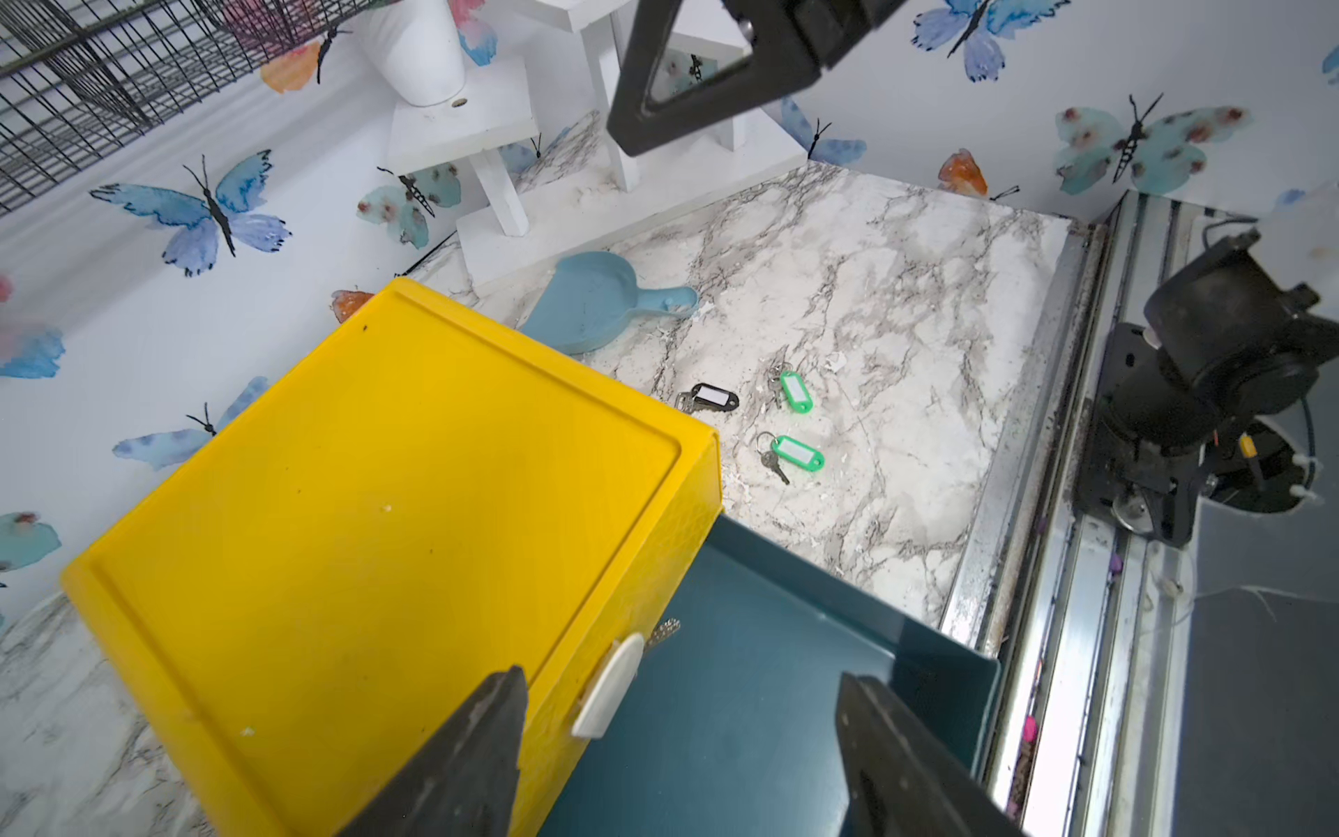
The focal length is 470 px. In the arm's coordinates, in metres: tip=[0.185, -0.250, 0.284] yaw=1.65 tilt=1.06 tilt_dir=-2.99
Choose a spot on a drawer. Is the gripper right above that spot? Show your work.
Drawer: at (448, 513)
Going straight down, the gripper lands at: (721, 737)
Offset right in the picture ≈ -0.097 m
Offset up in the picture ≈ 0.065 m
Picture right, in the arm's axes = (cos(yaw), sin(yaw)) = (cos(1.65), sin(1.65)) = (-0.079, 0.997)
Picture up, in the arm's axes = (-sin(yaw), cos(yaw)) = (-0.997, -0.079)
Move = offset right · picture right + offset up · picture up = -0.097 · (-0.079, 0.997) + 0.065 · (-0.997, -0.079) = (-0.057, -0.102) m
Goal = tip + move = (0.185, -0.250) + (-0.057, -0.102) = (0.128, -0.352) m
Distance to move = √((-0.057)² + (-0.102)²) = 0.117 m
Lined up (within 0.02 m)? 0.117 ≥ 0.02, so no
